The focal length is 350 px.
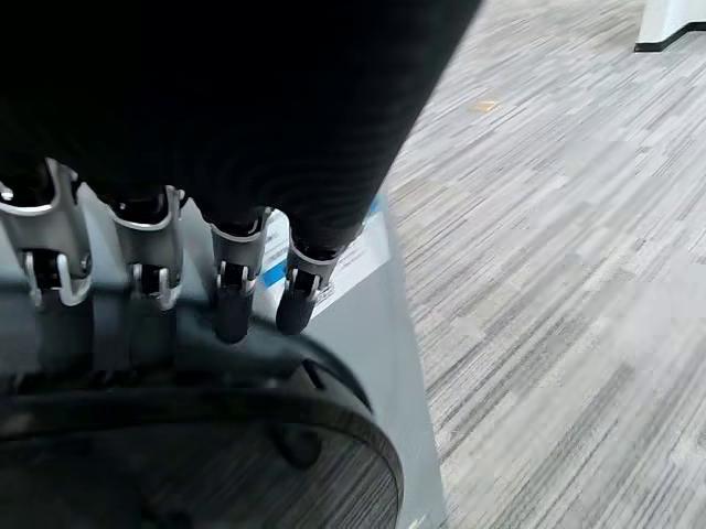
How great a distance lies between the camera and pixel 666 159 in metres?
1.042

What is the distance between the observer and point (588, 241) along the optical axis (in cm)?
91.5

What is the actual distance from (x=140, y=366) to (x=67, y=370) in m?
0.021

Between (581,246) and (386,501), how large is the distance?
1.004 meters

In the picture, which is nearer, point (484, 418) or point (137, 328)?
point (137, 328)

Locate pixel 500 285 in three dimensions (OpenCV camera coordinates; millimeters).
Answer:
(410, 12, 870)

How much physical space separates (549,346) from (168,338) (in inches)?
32.84

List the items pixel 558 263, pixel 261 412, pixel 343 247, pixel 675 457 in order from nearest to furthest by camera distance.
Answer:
pixel 343 247 < pixel 261 412 < pixel 675 457 < pixel 558 263

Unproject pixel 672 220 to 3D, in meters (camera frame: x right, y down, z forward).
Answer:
(0.892, -0.160, 0.917)

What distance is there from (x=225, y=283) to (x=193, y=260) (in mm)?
23

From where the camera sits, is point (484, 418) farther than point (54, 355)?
Yes

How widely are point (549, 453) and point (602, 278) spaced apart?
1.539ft

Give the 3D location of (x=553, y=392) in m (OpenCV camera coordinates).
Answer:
(0.434, 0.223, 0.698)

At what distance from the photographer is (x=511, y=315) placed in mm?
819

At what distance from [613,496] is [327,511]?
67.7 cm

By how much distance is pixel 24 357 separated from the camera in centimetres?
11.3

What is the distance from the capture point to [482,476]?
620 mm

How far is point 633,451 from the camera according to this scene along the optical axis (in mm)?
608

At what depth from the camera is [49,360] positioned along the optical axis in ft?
0.375

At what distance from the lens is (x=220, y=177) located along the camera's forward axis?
63mm

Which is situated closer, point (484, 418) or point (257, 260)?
point (257, 260)

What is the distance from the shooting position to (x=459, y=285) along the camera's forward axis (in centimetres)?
88.6

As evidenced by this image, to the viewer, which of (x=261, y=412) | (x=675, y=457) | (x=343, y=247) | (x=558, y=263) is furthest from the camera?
(x=558, y=263)
